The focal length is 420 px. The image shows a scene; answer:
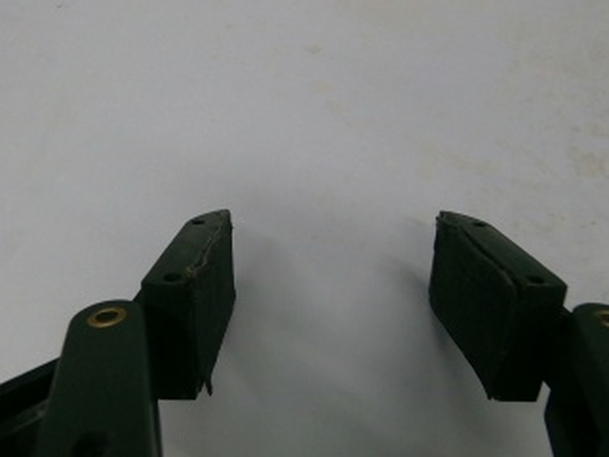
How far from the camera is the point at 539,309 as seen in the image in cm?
6.8

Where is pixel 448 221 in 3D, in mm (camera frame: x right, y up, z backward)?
(32, 1, -92)

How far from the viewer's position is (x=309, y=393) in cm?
10.0

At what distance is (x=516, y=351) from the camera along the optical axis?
2.76 inches

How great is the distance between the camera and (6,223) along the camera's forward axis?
12.1 cm

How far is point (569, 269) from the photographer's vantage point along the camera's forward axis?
117 mm

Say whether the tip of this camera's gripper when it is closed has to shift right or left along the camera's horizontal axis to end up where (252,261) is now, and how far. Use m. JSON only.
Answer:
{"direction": "left", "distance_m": 0.022}

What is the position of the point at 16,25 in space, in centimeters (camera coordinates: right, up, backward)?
(-11.6, 8.2, -16.4)

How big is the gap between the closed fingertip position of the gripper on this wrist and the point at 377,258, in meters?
0.014

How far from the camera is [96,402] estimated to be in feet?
0.160

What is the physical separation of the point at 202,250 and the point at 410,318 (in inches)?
2.38

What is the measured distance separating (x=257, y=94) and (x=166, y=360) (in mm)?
105

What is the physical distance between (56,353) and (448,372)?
98 millimetres

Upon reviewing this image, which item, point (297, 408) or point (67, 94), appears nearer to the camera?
point (297, 408)

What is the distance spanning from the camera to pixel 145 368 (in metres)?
0.054

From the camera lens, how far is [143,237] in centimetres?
12.0

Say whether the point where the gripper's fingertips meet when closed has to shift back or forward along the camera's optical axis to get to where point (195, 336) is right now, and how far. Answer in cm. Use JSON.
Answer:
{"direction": "back", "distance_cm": 4.3}

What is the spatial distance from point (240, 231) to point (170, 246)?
0.042 metres

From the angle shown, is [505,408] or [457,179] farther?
[457,179]

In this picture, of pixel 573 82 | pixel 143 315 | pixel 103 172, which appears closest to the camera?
pixel 143 315

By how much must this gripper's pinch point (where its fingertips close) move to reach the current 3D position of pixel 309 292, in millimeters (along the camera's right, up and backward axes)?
(-6, -11, 0)

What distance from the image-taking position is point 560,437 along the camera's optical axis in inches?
2.55

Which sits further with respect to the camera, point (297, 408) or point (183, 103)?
point (183, 103)

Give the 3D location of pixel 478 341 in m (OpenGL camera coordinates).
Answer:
(0.032, -0.021, -0.077)

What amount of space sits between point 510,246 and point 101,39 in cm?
16.5

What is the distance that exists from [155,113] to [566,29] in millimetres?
165

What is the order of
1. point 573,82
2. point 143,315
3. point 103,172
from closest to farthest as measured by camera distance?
1. point 143,315
2. point 103,172
3. point 573,82
